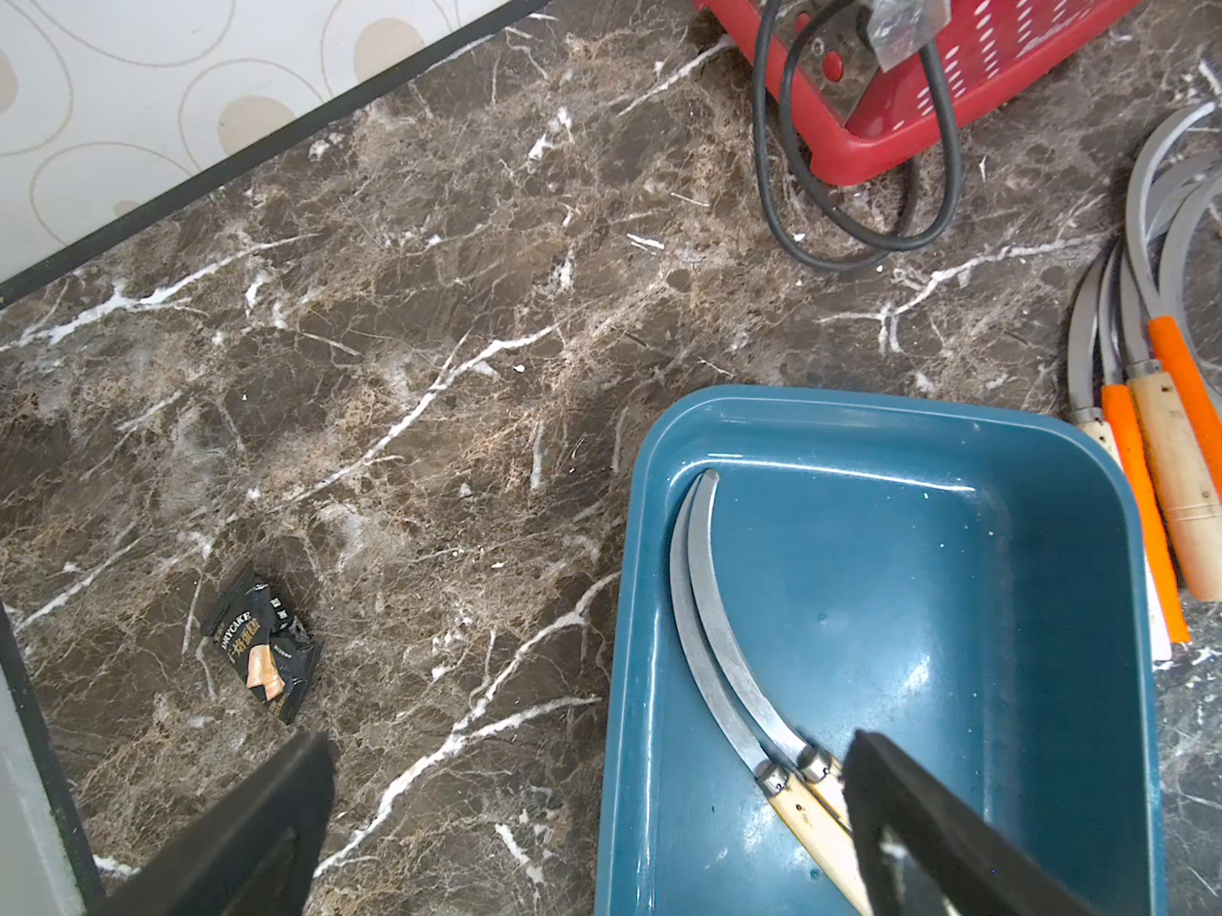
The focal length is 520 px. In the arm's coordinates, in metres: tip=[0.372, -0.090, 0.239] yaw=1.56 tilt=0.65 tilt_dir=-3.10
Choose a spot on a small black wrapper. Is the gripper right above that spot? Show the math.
Small black wrapper: pixel (258, 642)
Where the gripper would land: (605, 621)
Error right in the picture ≈ -0.202 m
Error up in the picture ≈ -0.010 m
Picture right, in the arm's axes = (cos(yaw), sin(yaw)) = (cos(1.56), sin(1.56)) = (0.011, 1.000)
Picture up, in the arm's axes = (-sin(yaw), cos(yaw)) = (-1.000, 0.011)
Move = error right × picture right + error up × picture up = -0.202 × (0.011, 1.000) + (-0.010) × (-1.000, 0.011) = (0.008, -0.202) m
New position = tip + move = (0.372, -0.090) + (0.008, -0.202) = (0.380, -0.292) m
Distance to move = √(0.008² + (-0.202)²) = 0.202 m
Lined up (within 0.02 m)? 0.202 ≥ 0.02, so no
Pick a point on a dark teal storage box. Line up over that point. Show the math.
Dark teal storage box: pixel (938, 603)
Where the gripper would land: (605, 621)
Error right in the picture ≈ 0.201 m
Error up in the picture ≈ 0.011 m
Picture right, in the arm's axes = (cos(yaw), sin(yaw)) = (cos(1.56), sin(1.56)) = (0.011, 1.000)
Picture up, in the arm's axes = (-sin(yaw), cos(yaw)) = (-1.000, 0.011)
Move = error right × picture right + error up × picture up = 0.201 × (0.011, 1.000) + 0.011 × (-1.000, 0.011) = (-0.009, 0.201) m
New position = tip + move = (0.372, -0.090) + (-0.009, 0.201) = (0.363, 0.111) m
Distance to move = √((-0.009)² + 0.201²) = 0.201 m
Lined up to begin with (within 0.02 m)? 0.201 ≥ 0.02, so no
